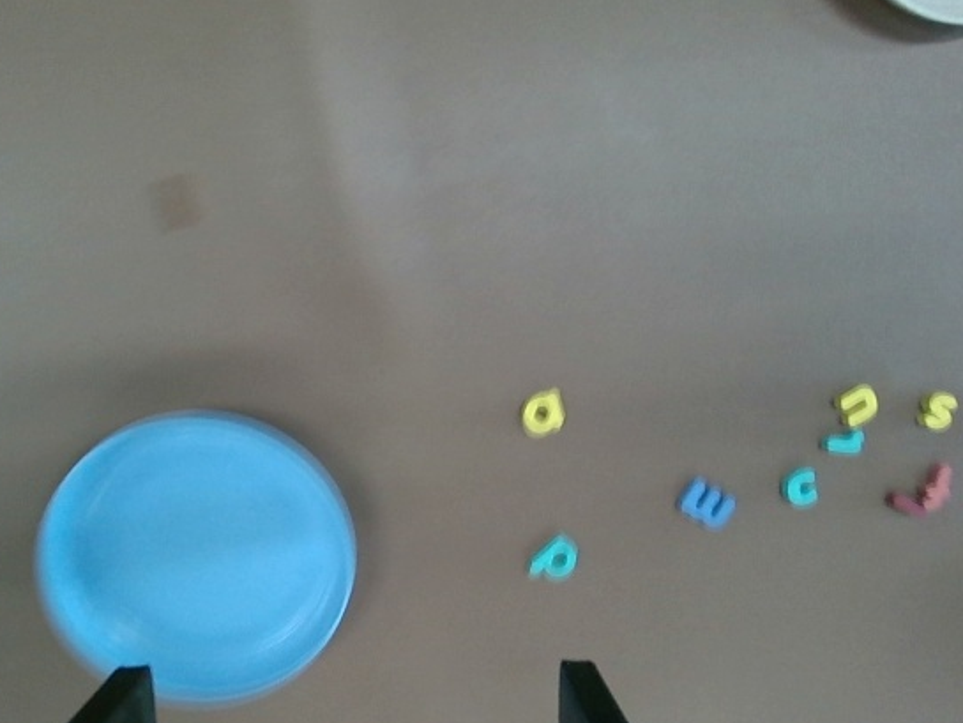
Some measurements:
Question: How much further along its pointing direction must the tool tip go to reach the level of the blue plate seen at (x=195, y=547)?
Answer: approximately 28.9cm

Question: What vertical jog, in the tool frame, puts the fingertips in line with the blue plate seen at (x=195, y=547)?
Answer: down: 5.0cm

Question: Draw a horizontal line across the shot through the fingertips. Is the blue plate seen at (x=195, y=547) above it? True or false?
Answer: true

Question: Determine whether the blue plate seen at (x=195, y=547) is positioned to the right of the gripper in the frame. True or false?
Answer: false

